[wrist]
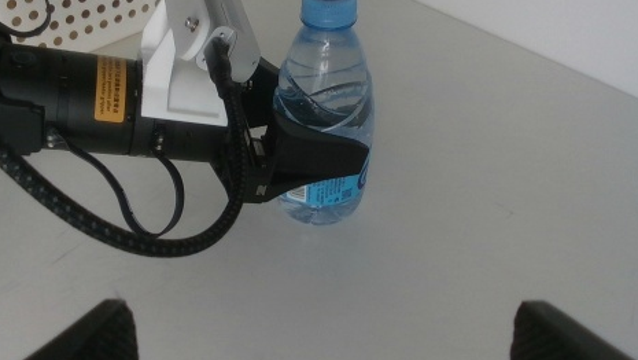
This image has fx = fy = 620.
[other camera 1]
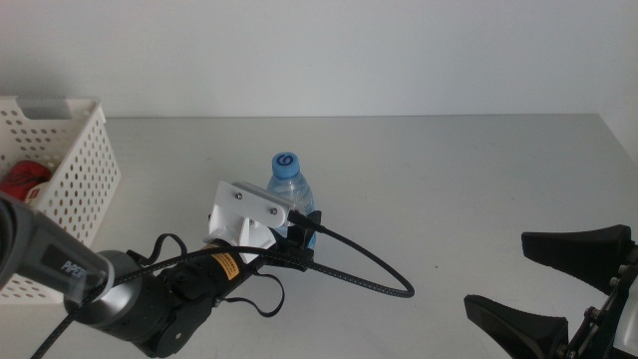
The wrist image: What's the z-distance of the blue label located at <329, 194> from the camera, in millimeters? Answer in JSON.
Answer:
{"result_mm": 433}
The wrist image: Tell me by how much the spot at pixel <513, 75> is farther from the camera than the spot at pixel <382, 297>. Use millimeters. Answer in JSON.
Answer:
{"result_mm": 191}
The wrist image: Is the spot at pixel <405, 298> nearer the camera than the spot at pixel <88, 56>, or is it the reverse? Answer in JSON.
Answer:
{"result": "spot at pixel <88, 56>"}
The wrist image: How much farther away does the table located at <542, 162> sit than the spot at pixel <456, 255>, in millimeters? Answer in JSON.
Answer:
{"result_mm": 73}
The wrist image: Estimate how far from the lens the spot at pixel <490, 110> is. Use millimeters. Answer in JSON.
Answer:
{"result_mm": 556}
